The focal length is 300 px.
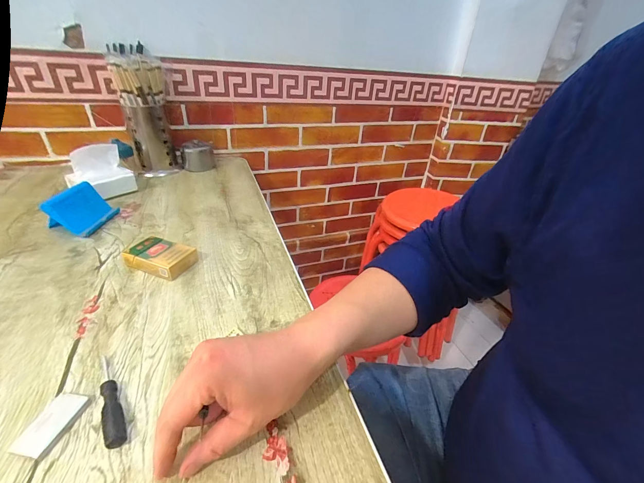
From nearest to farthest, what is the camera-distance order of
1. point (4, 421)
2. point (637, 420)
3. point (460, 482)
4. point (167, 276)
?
point (637, 420)
point (4, 421)
point (460, 482)
point (167, 276)

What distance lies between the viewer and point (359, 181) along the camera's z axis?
3.837ft

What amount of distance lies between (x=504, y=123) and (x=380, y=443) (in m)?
1.170

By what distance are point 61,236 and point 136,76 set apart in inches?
14.13

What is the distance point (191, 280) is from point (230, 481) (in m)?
0.259

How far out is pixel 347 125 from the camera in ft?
3.308

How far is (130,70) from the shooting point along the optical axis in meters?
0.613

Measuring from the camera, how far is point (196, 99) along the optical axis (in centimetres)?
79.2

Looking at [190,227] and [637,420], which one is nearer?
[637,420]

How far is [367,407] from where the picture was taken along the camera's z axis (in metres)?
0.395

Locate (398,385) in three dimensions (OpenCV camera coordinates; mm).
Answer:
(107, 202, 423)

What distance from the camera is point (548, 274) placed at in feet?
0.706

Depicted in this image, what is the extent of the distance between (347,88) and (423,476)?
0.952m

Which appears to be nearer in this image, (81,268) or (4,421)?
(4,421)

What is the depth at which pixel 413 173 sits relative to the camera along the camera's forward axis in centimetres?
123.0

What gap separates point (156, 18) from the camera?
2.599 feet

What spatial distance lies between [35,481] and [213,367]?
6.46 inches

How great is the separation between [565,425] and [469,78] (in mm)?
1102

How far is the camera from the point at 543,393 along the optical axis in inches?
8.63

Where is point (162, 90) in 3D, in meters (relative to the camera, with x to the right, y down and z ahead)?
(-0.362, -0.345, 0.688)

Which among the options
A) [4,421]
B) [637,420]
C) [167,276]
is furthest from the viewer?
[167,276]

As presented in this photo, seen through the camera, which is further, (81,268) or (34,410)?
(81,268)

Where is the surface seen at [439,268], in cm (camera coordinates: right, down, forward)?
(13.4, 3.1, 34.5)
